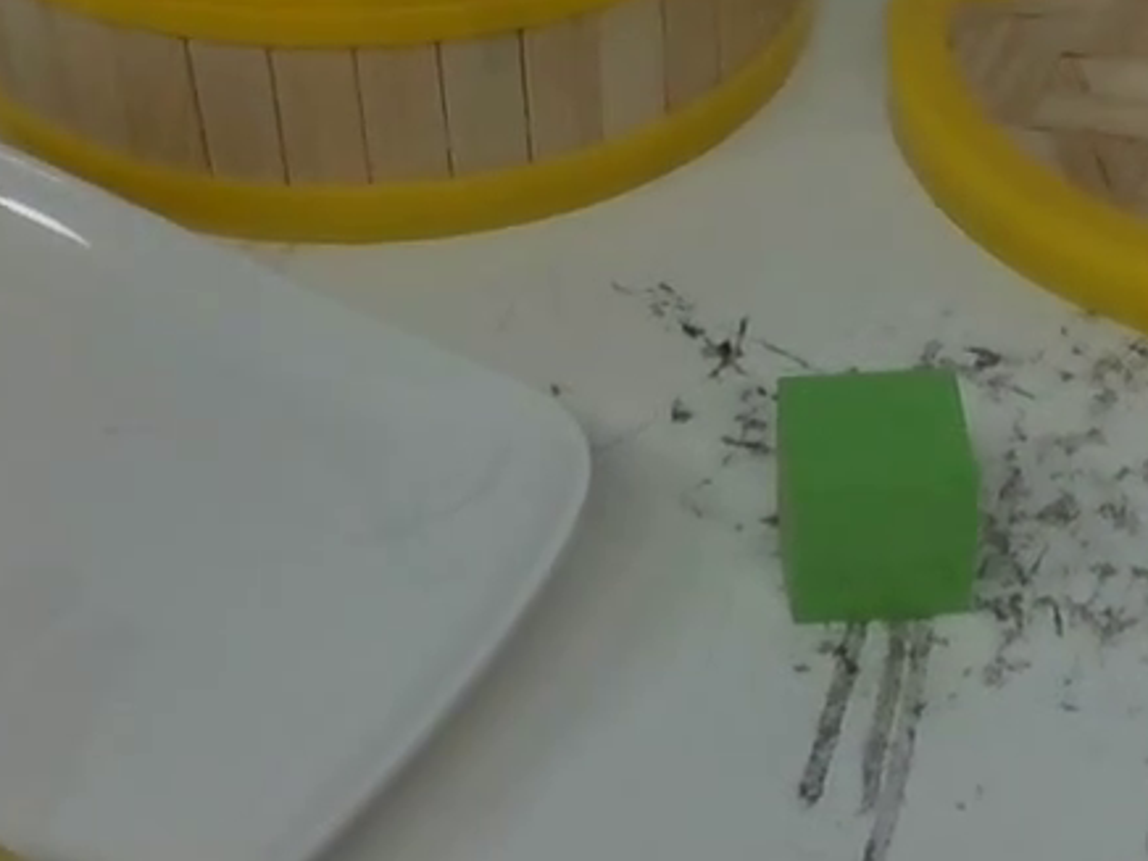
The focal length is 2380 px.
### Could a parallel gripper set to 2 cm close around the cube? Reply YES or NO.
NO

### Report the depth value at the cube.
Its depth is about 44.2 cm.

